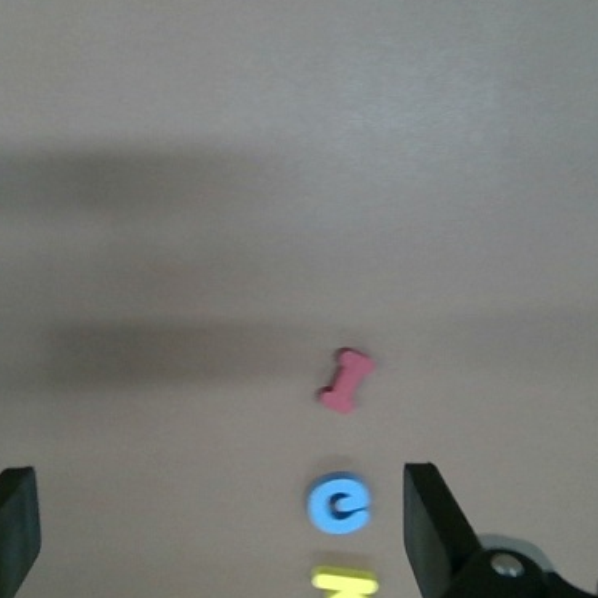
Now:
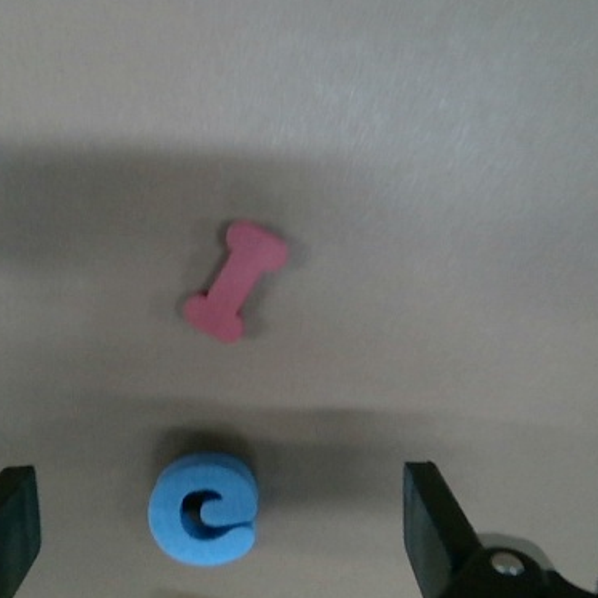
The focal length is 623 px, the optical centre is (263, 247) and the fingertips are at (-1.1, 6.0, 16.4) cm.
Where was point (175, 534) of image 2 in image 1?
[323, 518]
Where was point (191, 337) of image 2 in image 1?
[323, 412]
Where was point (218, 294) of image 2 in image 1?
[338, 389]
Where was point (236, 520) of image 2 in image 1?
[358, 507]
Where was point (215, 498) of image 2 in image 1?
[346, 497]
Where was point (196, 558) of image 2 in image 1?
[336, 530]
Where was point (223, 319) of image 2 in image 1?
[343, 402]
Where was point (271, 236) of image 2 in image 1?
[366, 356]
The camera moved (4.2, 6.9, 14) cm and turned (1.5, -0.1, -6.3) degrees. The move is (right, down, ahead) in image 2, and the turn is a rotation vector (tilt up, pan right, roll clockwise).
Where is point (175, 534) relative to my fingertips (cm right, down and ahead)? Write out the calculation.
In image 1: (323, 518)
Lens distortion: small
Without the rotation = (323, 518) rotated by (-1.5, 0.1, 6.3) degrees = (293, 543)
Shift in x = 293 - 175 = 118 px
Pixels from centre = 293 - 263 = 30 px
Depth = (focal length * move right - pixels from centre * move ahead) / shift = (623 * 4.2 - 30 * 14) / 118 = (2616.6 - 420) / 118 = 2196.6 / 118 = 18.6 cm
Right of the camera = (x - centre x) * depth / focal length = (175 - 263) * 18.6 / 623 = -2.6 cm
Down from the camera = (y - centre y) * depth / focal length = (534 - 247) * 18.6 / 623 = 8.6 cm
From the fingertips = (right, down, depth) - fingertips = (-2.6, 8.6, 18.6) - (-1.1, 6.0, 16.4) = (-1.5, 2.6, 2.2) cm
Is that point where the fingertips would close? no
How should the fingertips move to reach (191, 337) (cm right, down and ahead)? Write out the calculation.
In image 1: (323, 412)
Lens distortion: small
Without the rotation = (323, 412) rotated by (-1.5, 0.1, 6.3) degrees = (305, 435)
Shift in x = 305 - 191 = 114 px
Pixels from centre = 305 - 263 = 42 px
Depth = (focal length * move right - pixels from centre * move ahead) / shift = (623 * 4.2 - 42 * 14) / 114 = (2616.6 - 588) / 114 = 2028.6 / 114 = 17.8 cm
Right of the camera = (x - centre x) * depth / focal length = (191 - 263) * 17.8 / 623 = -2.1 cm
Down from the camera = (y - centre y) * depth / focal length = (337 - 247) * 17.8 / 623 = 2.6 cm
From the fingertips = (right, down, depth) - fingertips = (-2.1, 2.6, 17.8) - (-1.1, 6.0, 16.4) = (-1.0, -3.4, 1.4) cm
Is that point where the fingertips would close? no
